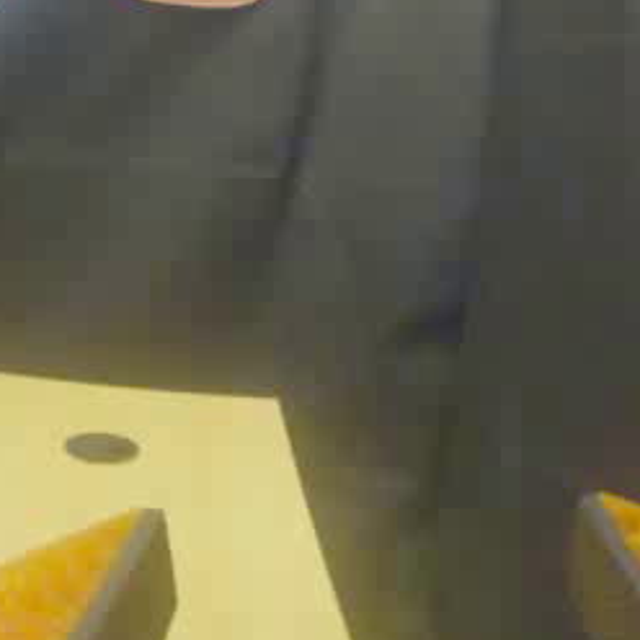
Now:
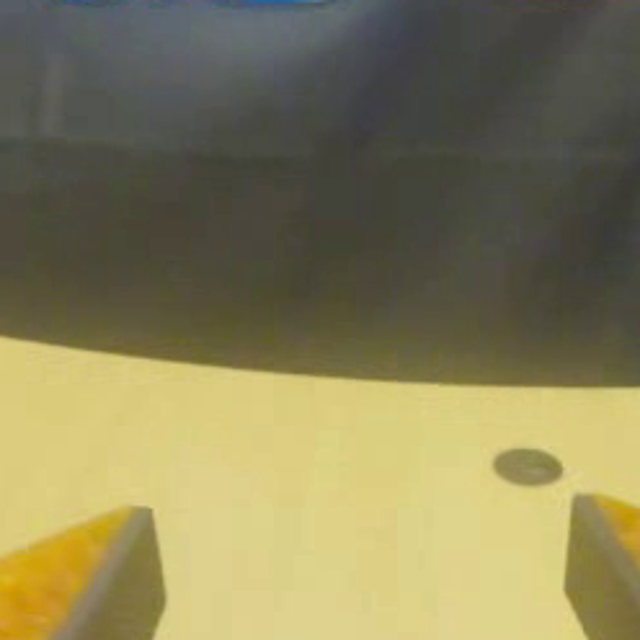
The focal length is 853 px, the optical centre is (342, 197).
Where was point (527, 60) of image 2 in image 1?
[170, 73]
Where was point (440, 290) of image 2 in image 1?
[82, 300]
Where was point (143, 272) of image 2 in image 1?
out of view
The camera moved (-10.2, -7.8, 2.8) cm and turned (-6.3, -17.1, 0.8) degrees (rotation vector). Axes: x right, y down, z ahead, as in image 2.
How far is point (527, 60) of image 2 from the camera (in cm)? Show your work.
In image 1: (170, 73)
Lens distortion: too large to triangulate
Depth by eye ≈ 79.2 cm
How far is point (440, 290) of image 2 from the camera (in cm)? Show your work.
In image 1: (82, 300)
Lens distortion: too large to triangulate
Depth by eye ≈ 84.0 cm
